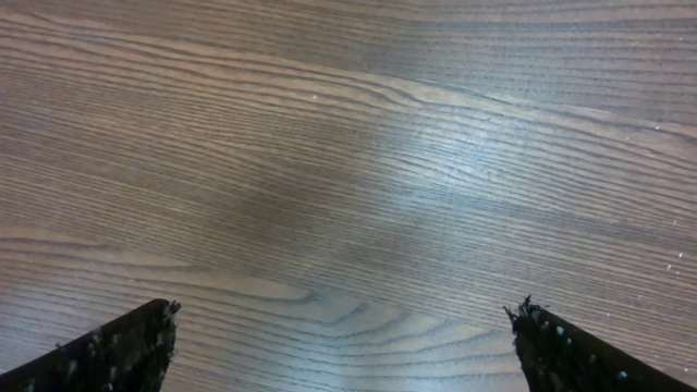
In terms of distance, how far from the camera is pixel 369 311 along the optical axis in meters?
0.259

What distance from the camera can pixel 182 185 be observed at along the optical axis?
0.265 metres

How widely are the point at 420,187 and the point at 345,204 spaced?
55 mm

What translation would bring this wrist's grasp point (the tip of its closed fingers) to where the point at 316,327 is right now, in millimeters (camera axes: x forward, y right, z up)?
(168, -24, -64)

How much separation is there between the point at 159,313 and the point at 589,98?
0.276 metres

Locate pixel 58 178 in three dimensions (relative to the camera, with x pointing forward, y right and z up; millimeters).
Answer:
(274, -228, 15)

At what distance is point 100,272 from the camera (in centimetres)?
27.5

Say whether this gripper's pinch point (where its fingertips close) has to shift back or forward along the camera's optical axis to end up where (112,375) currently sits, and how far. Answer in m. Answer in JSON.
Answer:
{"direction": "back", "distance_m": 0.023}

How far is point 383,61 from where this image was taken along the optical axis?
24.8 cm

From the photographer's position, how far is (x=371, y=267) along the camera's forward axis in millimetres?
257

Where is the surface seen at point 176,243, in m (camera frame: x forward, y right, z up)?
(0.268, -0.132, -0.036)

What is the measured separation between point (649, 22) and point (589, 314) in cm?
20.1

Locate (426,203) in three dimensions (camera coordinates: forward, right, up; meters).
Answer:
(0.251, 0.054, -0.005)

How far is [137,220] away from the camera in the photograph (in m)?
0.270

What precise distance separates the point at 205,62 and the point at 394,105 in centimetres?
14.2

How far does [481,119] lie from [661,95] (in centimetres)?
11.8

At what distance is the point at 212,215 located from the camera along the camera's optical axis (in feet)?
0.868

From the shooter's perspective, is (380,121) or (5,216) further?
(5,216)

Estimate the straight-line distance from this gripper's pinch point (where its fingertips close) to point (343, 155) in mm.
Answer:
171

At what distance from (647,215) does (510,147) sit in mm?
104

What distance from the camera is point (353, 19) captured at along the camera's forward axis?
0.814 feet

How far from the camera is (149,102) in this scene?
264mm

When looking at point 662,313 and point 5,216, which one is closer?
point 662,313

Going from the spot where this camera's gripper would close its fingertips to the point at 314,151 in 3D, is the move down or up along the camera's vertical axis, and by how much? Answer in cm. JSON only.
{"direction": "up", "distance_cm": 6.6}
